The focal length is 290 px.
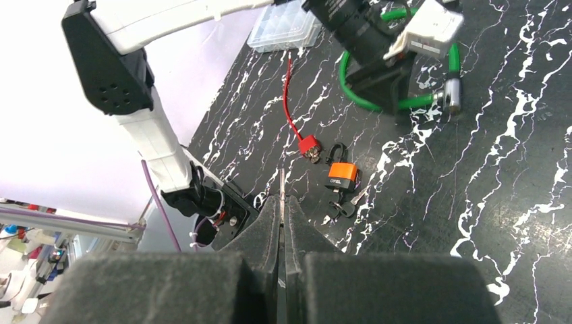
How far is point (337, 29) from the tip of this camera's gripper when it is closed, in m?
0.263

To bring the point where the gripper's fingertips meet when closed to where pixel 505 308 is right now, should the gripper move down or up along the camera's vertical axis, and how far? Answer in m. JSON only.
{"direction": "down", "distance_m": 0.131}

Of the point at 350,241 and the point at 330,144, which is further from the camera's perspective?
the point at 330,144

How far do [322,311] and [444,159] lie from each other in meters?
0.415

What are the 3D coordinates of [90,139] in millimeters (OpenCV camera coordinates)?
(-499, -65, 736)

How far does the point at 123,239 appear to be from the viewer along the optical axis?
833 millimetres

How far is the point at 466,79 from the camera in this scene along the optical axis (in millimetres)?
408

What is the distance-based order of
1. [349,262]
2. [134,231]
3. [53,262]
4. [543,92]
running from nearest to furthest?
[349,262], [543,92], [134,231], [53,262]

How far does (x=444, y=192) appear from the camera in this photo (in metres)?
0.376

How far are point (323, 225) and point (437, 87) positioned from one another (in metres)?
0.272

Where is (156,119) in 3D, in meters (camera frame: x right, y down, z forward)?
(-0.181, -0.063, 0.405)

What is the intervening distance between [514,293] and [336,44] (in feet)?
1.657

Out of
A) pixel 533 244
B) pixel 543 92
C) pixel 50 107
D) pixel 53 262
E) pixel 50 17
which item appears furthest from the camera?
pixel 53 262

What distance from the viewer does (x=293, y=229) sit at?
0.098 m

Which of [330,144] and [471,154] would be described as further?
[330,144]

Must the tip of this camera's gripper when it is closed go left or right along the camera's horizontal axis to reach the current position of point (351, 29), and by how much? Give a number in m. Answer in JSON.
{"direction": "right", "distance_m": 0.081}

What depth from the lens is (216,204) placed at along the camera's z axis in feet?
1.987

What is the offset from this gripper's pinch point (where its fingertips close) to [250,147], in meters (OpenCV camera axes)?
(-0.073, -0.057, 0.512)

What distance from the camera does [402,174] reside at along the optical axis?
41.9cm

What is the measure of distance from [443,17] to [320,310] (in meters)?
0.337

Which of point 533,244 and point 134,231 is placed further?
point 134,231

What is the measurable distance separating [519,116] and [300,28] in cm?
44.2

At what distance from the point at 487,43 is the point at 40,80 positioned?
85.5 cm

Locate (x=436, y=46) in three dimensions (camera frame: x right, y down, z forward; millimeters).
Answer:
(151, -119, 292)

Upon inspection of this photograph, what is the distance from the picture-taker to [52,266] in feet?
3.714

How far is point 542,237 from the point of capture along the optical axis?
301 millimetres

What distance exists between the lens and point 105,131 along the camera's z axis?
75.1 cm
